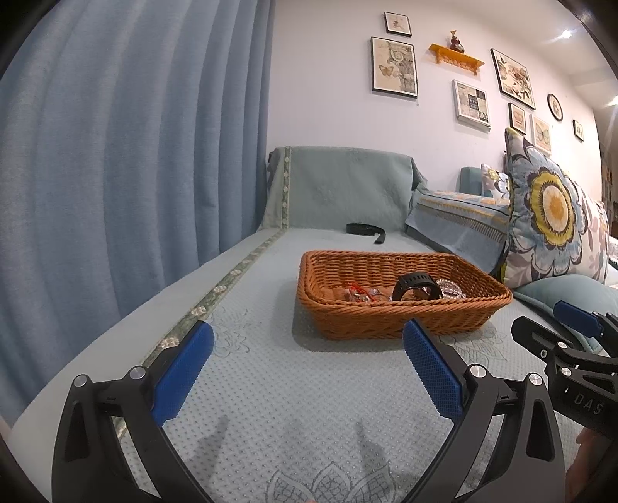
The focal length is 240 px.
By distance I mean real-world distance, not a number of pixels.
the spot at pixel (313, 233) / the spot at pixel (373, 132) distance: 76.4 centimeters
the spot at pixel (313, 233) camera range: 103.3 centimeters
more distant: the spot at pixel (296, 103) or the spot at pixel (220, 388): The spot at pixel (296, 103)
